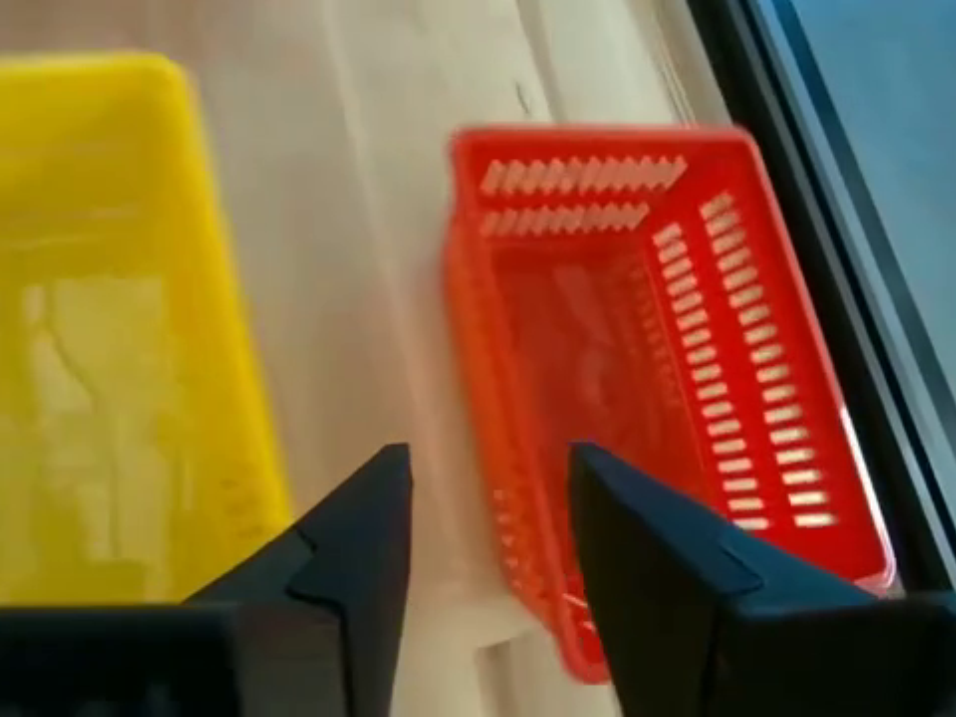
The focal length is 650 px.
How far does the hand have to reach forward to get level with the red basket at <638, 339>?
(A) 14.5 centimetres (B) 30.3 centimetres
(A) 14.5 centimetres

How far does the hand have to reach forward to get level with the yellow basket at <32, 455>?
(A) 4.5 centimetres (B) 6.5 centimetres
(B) 6.5 centimetres

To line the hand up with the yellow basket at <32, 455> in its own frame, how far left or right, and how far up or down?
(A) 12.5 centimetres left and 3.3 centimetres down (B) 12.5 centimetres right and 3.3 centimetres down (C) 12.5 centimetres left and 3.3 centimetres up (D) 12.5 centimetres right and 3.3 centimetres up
(A) 12.5 centimetres left and 3.3 centimetres down

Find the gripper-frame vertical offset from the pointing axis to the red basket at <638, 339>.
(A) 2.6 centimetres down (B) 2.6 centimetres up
(A) 2.6 centimetres down

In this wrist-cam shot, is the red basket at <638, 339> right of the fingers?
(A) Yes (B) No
(A) Yes

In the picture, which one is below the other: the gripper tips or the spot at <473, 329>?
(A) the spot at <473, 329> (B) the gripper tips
(B) the gripper tips

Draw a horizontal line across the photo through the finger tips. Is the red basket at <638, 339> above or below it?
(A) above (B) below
(A) above

